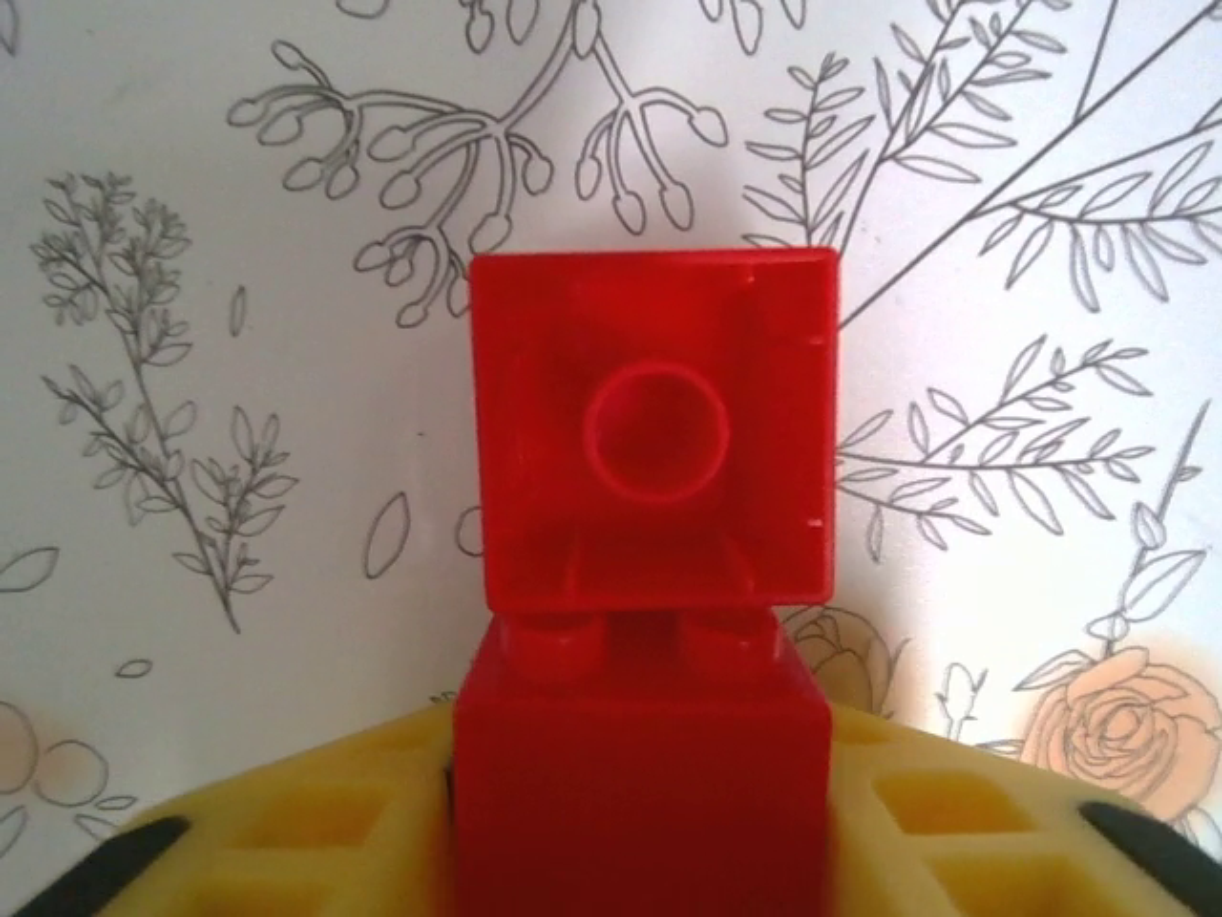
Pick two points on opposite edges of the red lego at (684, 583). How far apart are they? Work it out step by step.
Physical span ≈ 3.1 cm
Endpoints: (487, 579), (830, 586)
Apparent span = √((830 - 487)² + (586 - 579)²) = 343 px
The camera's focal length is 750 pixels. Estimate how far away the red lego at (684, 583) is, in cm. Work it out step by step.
Depth = focal length × physical span / apparent span = 750 × 3.1 / 343 = 6.8 cm
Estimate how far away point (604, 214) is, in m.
0.09
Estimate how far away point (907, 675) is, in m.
0.09
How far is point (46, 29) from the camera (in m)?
0.08
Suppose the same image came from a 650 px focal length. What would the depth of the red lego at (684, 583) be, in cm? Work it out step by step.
Depth = focal length × physical span / apparent span = 650 × 3.1 / 343 = 5.9 cm
